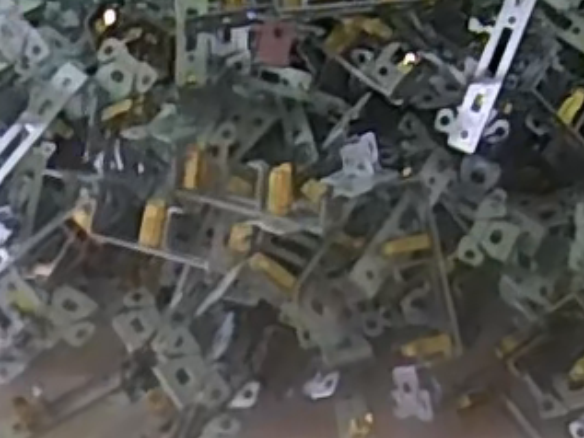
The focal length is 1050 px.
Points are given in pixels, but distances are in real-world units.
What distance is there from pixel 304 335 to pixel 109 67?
144mm

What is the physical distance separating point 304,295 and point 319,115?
9.2 cm

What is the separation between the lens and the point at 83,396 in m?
0.45

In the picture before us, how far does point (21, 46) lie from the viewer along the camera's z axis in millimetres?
443

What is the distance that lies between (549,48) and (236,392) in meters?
0.18

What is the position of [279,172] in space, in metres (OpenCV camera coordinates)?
(-0.004, -0.018, 0.399)

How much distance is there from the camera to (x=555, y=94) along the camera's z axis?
1.383 feet

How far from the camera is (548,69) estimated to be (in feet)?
1.36

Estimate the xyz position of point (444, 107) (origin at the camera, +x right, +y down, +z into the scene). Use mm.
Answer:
(64, -47, 434)

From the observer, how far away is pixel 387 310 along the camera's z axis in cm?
42.7

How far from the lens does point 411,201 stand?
406mm

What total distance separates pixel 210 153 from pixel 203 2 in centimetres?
7.8

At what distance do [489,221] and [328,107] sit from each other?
0.09 m

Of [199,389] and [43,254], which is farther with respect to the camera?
[43,254]

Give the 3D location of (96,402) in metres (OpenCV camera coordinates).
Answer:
(-0.078, 0.074, 0.445)

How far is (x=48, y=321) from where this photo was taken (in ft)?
1.45

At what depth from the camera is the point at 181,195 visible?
1.393 ft

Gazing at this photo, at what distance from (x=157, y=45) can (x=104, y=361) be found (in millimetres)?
138

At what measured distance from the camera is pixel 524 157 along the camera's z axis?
1.531ft

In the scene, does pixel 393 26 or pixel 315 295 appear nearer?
pixel 315 295
